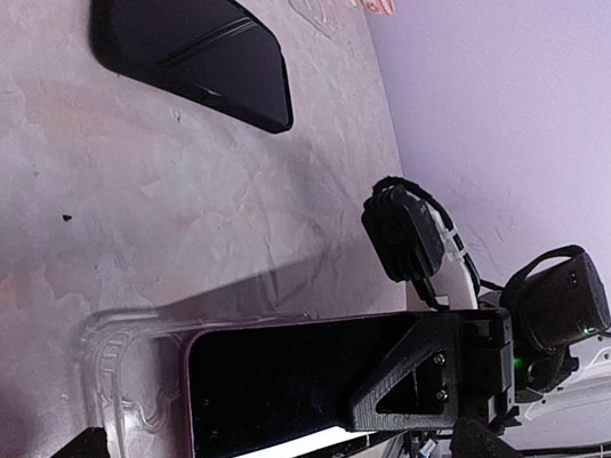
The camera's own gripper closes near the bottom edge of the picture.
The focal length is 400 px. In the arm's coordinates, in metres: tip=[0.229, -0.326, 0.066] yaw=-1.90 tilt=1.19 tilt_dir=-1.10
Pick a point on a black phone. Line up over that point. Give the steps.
Black phone: at (176, 34)
Where the gripper would land: (123, 426)
Error right in the image: about -0.002 m
Error up in the image: about 0.160 m
Image right, in the arm's axes = (cos(yaw), sin(yaw)) = (cos(-1.90), sin(-1.90)) = (-0.323, -0.946)
Image up, in the arm's axes = (-sin(yaw), cos(yaw)) = (0.946, -0.323)
Move = error right * image right + error up * image up = -0.002 * (-0.323, -0.946) + 0.160 * (0.946, -0.323) = (0.152, -0.050) m
Target = tip + move = (0.229, -0.326) + (0.152, -0.050) = (0.381, -0.376) m
Distance to move = sqrt(0.152^2 + (-0.050)^2) = 0.160 m
Lined up before moving (within 0.02 m)? 0.160 >= 0.02, so no
